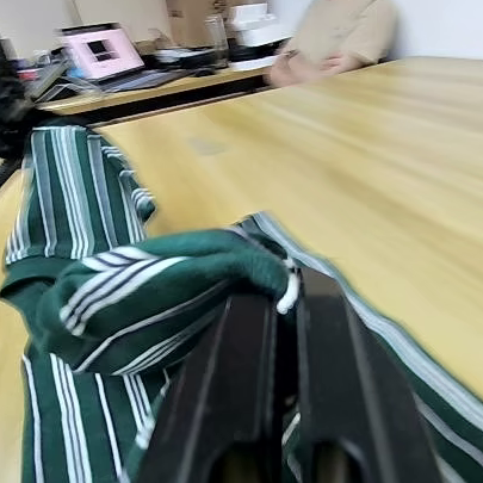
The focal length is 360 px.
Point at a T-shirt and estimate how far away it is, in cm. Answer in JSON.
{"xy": [353, 23], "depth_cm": 105.4}
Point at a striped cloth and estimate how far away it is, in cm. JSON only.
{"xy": [117, 303], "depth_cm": 8.8}
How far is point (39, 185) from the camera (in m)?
0.24
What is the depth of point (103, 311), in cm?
8.9
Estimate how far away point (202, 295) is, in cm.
8.6
